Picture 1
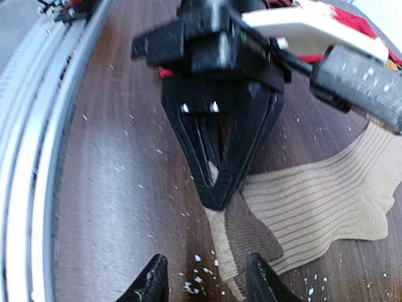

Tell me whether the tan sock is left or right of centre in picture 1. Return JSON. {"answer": "right"}
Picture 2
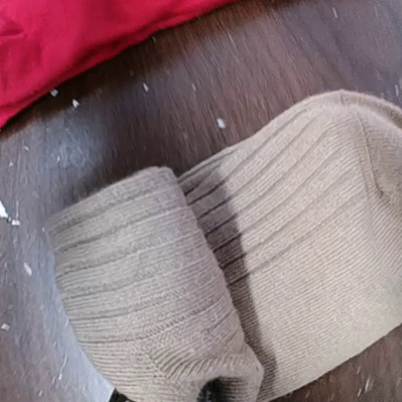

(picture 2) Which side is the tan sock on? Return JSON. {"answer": "right"}
